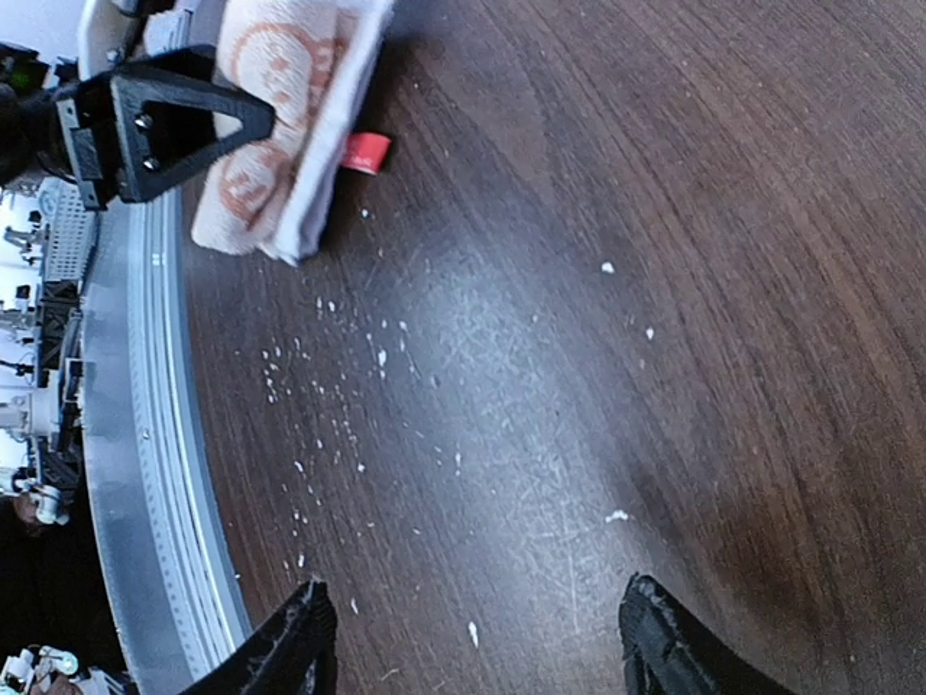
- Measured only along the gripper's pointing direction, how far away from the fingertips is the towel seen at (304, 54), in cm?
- About 14.1 centimetres.
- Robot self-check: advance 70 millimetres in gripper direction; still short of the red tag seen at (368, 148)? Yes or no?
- Yes.
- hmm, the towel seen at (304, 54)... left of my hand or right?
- Left.
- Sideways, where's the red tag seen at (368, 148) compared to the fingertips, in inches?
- Left 1.7 inches.
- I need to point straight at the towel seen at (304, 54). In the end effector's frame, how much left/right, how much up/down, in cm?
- Left 7.0 centimetres, up 12.8 centimetres.
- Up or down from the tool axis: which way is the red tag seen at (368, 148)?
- Up.
